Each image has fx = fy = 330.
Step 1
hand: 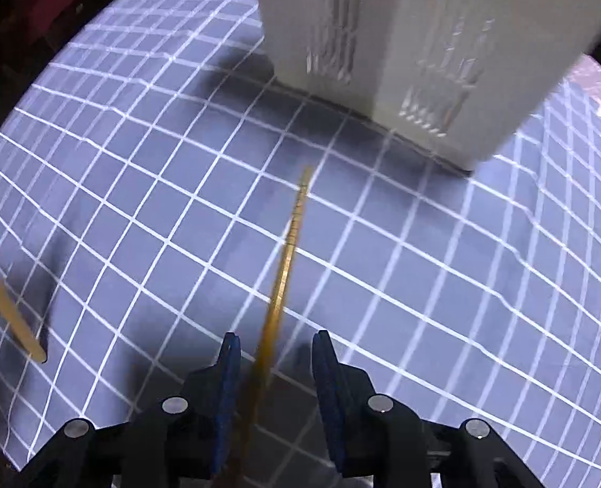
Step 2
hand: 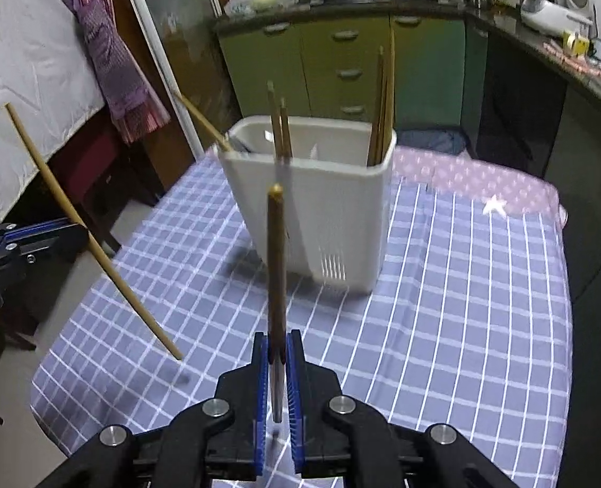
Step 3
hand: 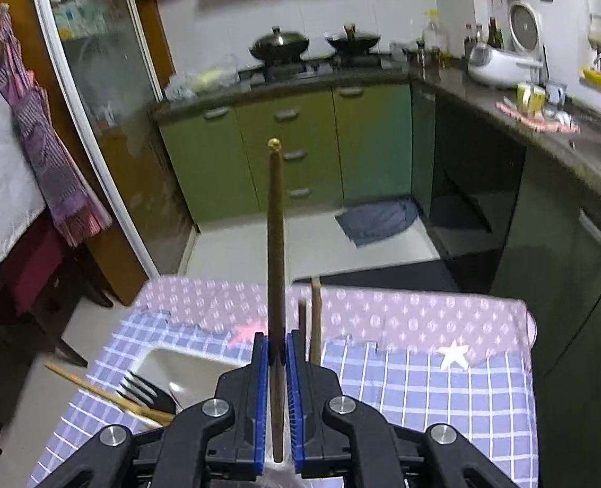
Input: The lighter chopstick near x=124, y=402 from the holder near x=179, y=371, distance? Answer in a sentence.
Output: The distance is about 0.054 m.
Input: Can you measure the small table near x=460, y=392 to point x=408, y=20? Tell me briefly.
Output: Just about 2.129 m.
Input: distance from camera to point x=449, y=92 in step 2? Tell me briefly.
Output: Roughly 1.543 m from the viewpoint.
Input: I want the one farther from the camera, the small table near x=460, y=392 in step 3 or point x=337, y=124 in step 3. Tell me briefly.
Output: Point x=337, y=124 in step 3, by depth.
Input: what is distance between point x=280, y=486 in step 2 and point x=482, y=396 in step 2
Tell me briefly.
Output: Best guess: 0.196 m.
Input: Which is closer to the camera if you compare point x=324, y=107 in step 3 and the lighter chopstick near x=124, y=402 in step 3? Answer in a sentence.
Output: The lighter chopstick near x=124, y=402 in step 3 is closest.
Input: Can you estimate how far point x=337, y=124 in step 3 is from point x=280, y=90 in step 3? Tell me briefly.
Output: Approximately 0.327 m.
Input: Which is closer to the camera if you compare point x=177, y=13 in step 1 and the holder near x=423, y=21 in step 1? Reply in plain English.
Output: The holder near x=423, y=21 in step 1, by the look of it.
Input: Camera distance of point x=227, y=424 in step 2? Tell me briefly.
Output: About 0.072 m from the camera.
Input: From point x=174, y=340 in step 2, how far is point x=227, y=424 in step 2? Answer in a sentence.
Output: My estimate is 0.289 m.
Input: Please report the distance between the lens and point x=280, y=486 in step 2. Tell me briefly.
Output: Approximately 0.217 m.
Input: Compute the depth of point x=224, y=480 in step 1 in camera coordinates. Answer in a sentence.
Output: It's 0.125 m away.
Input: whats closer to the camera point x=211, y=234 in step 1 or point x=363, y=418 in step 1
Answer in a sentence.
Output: That would be point x=363, y=418 in step 1.
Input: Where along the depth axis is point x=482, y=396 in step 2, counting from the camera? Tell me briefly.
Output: Estimated at 0.241 m.
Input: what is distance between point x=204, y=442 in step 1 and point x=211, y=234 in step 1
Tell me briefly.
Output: Roughly 0.109 m.
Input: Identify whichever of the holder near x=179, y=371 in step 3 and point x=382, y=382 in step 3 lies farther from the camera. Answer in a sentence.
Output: Point x=382, y=382 in step 3 is further away.
